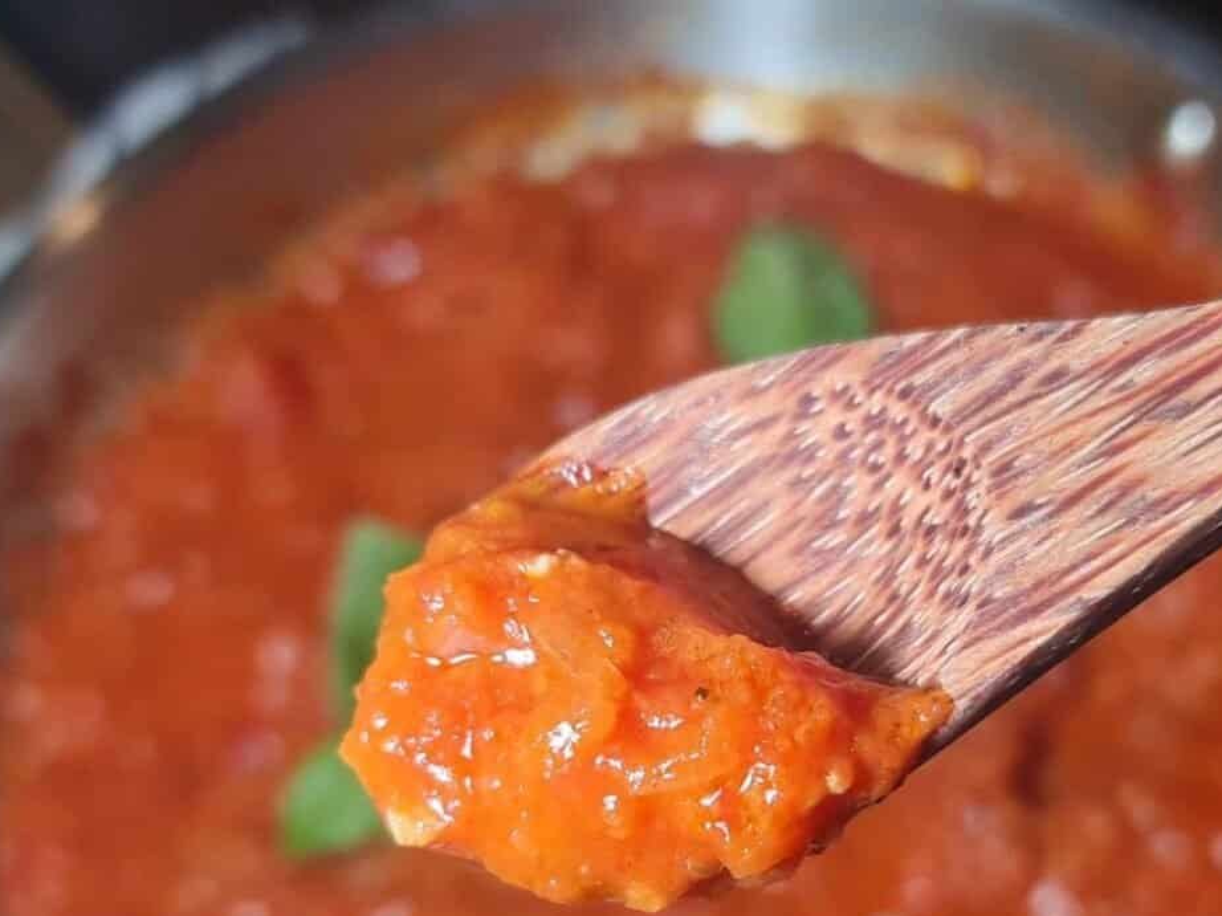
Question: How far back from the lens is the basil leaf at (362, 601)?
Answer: 0.395 m, roughly.

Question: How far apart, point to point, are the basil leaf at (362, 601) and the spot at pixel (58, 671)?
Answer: Approximately 0.078 m.

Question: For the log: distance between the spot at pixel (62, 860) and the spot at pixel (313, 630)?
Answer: Just about 0.058 m.

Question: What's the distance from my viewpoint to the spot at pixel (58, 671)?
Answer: The spot at pixel (58, 671) sits about 0.444 m away.

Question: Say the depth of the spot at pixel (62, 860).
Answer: Maybe 0.426 m.

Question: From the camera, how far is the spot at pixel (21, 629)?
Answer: It's about 0.450 m away.

